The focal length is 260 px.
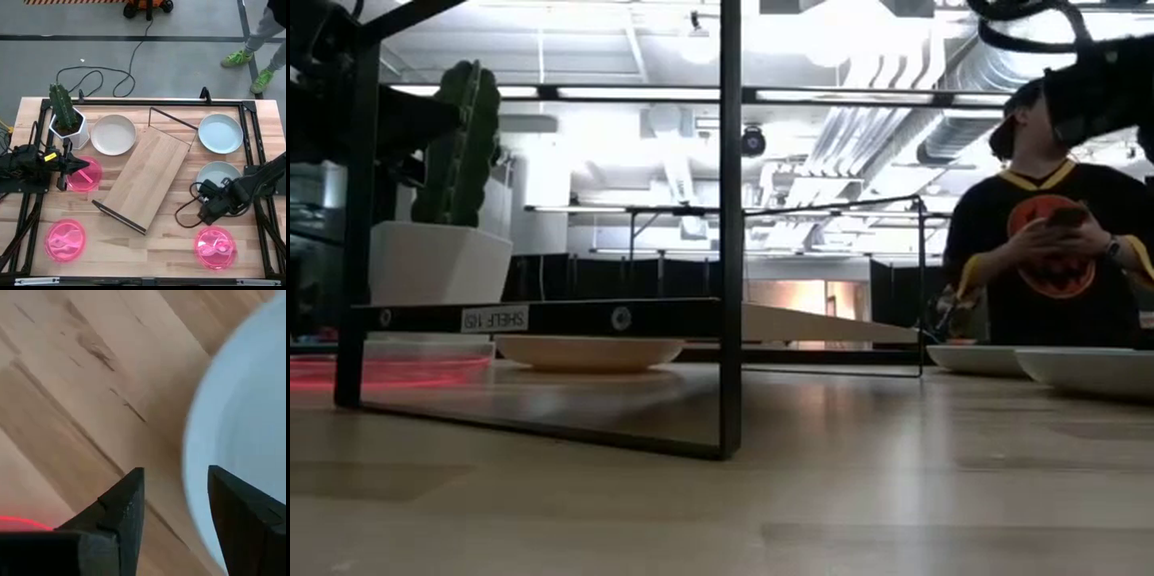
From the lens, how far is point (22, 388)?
0.166 meters

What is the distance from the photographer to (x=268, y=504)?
7.0 centimetres

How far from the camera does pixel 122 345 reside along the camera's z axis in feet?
0.526

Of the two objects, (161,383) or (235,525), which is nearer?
(235,525)

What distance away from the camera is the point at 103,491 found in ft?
0.575

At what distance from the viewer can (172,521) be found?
177mm

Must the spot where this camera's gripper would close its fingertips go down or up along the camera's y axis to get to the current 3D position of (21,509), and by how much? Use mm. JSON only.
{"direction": "down", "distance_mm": 34}

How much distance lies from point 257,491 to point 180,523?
10.8 centimetres

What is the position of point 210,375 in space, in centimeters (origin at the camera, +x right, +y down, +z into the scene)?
(3.7, -3.1, 13.9)

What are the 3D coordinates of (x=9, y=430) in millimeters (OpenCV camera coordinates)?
(-87, -1, 171)

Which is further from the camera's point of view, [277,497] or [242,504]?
[277,497]

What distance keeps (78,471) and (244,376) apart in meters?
0.124

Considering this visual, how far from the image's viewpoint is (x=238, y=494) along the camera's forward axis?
77mm

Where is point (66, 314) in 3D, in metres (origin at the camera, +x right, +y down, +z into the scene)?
(-0.047, -0.073, 0.158)

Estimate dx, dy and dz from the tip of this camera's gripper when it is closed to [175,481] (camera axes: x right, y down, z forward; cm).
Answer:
(0.8, 1.4, 6.4)

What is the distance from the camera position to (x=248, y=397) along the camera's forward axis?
164 millimetres

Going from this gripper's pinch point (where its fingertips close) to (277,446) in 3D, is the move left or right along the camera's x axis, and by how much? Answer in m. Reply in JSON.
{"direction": "right", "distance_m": 0.075}

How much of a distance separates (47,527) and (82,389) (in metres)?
0.099

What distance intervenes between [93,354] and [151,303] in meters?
0.047

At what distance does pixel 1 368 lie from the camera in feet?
0.541

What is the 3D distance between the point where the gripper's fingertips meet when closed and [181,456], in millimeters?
63

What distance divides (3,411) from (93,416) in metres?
0.059

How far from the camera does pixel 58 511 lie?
179 millimetres
